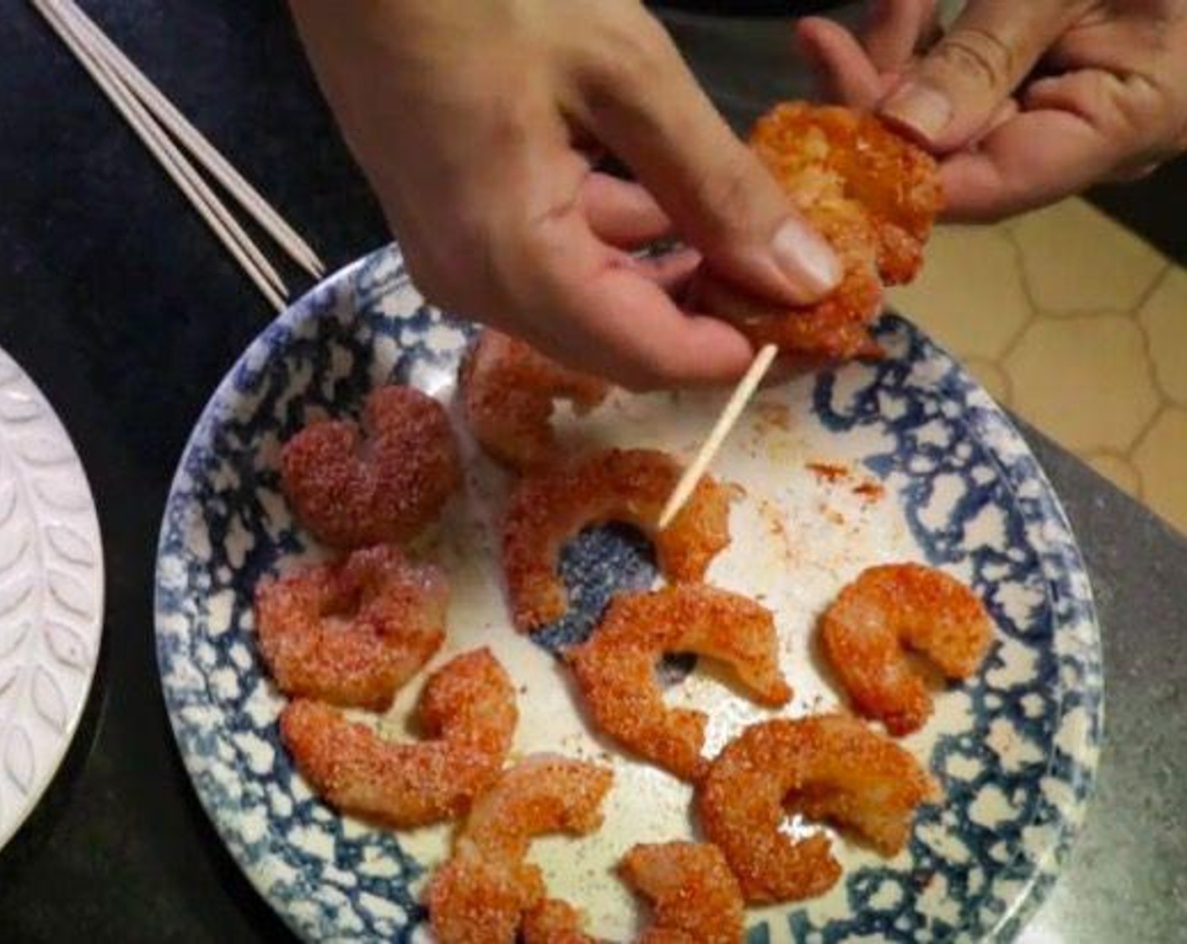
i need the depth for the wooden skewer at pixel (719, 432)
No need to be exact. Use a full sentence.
The wooden skewer at pixel (719, 432) appears at a camera distance of 59 cm.

